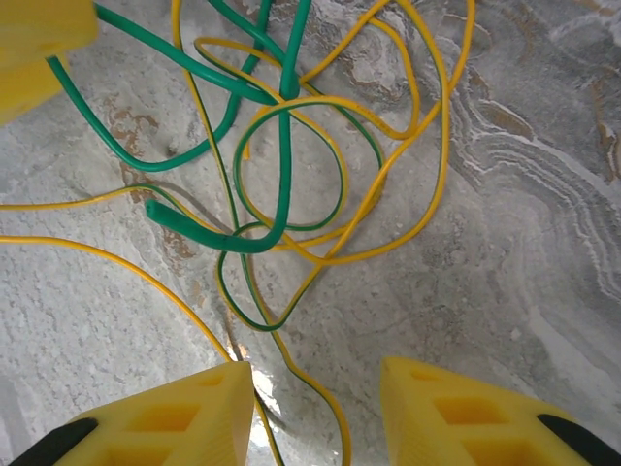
(1) is the camera less than 200 millimeters away from pixel column 591, row 367
Answer yes or no.
Solution: Yes
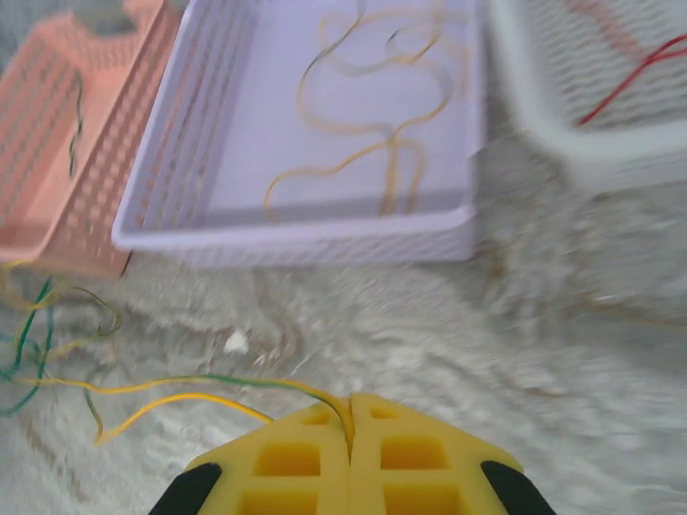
(2) is the camera less than 180 millimeters away from pixel column 569, row 229
Answer yes or no.
Solution: No
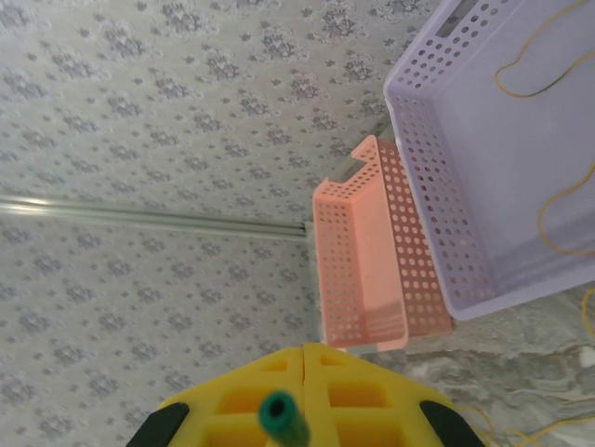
(3) is the camera less than 460 millimeters away from pixel column 310, row 244
Answer yes or no.
Solution: No
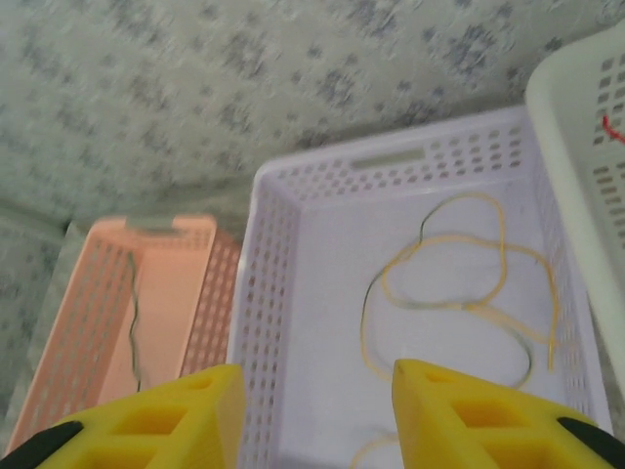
(4) is the camera less than 300 millimeters away from pixel column 423, row 115
Answer yes or no.
Solution: No
